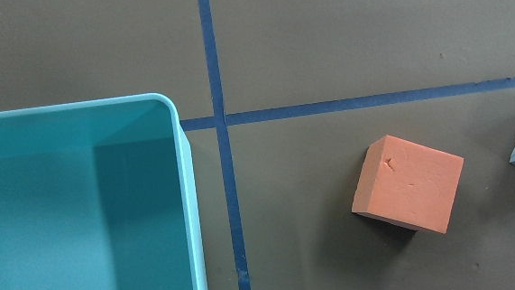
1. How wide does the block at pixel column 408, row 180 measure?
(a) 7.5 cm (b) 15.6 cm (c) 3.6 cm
a
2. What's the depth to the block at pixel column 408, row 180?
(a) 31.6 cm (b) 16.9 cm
a
